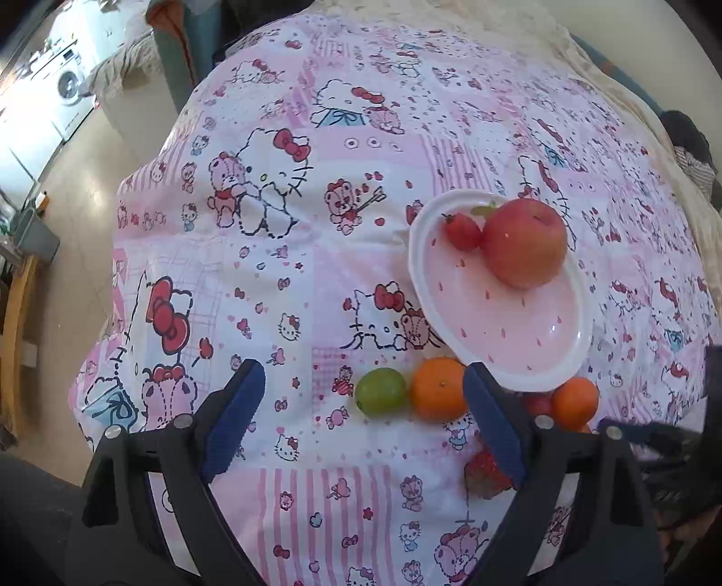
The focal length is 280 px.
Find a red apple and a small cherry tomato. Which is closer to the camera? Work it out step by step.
Red apple: at (526, 244), depth ≈ 18.9 cm
Small cherry tomato: at (463, 232), depth ≈ 22.8 cm
Comparison: 18.9 < 22.8
Closer to the camera: red apple
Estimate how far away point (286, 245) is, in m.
0.209
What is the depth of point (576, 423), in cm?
14.7
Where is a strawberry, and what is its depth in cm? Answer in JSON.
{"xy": [485, 476], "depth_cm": 13.7}
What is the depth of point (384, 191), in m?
0.230
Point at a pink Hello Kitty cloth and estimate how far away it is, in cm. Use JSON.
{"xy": [280, 226], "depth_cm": 21.4}
